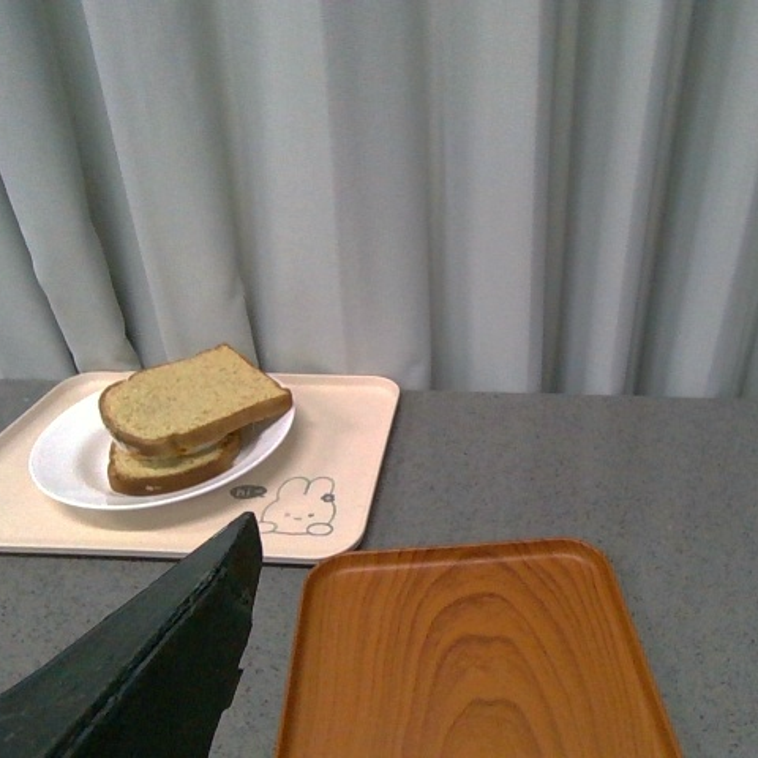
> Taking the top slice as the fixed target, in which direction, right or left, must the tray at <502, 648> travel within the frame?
left
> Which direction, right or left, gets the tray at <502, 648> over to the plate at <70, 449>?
left
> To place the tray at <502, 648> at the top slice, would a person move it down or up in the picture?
up
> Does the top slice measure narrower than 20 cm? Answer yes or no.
yes
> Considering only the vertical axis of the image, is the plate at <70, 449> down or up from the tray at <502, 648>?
up
